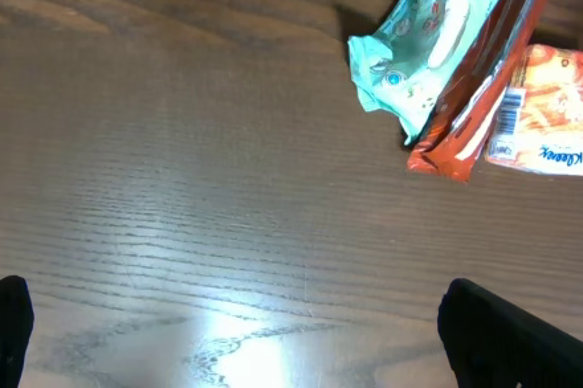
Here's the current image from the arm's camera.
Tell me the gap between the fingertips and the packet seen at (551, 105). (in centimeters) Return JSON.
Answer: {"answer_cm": 25.1}
